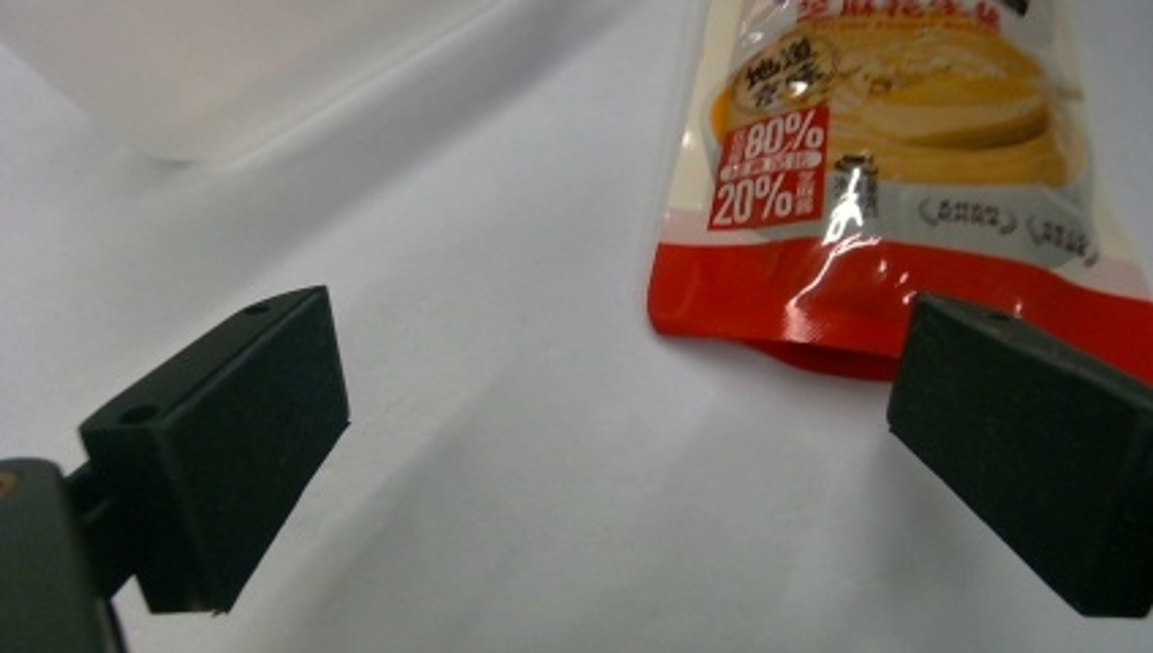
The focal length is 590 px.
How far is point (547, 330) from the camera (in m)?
0.130
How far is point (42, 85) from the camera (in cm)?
18.8
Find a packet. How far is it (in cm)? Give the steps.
Pixel: (882, 180)
Edges: (672, 183), (1093, 191)
Apparent size = sqrt((1093 - 672)^2 + (191 - 183)^2) = 421 px
Actual size ≈ 8.7 cm
Depth = focal length * actual size / apparent size = 590 * 8.7 / 421 = 12.2 cm
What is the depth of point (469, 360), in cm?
12.9
